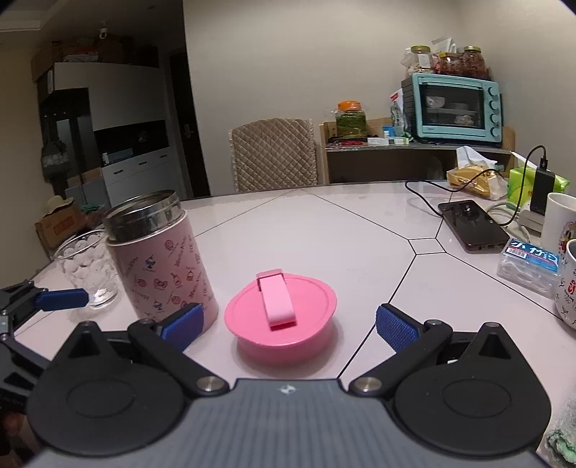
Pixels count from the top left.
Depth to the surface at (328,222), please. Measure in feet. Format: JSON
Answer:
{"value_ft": 1.5}
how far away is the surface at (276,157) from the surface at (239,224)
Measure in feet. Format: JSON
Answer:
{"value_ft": 2.8}
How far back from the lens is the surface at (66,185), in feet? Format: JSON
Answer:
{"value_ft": 5.8}
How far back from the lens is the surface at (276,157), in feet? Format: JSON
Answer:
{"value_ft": 4.1}
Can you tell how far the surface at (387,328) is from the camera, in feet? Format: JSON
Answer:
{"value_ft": 0.4}
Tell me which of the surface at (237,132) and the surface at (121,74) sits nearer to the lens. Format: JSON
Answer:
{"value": "surface at (237,132)"}
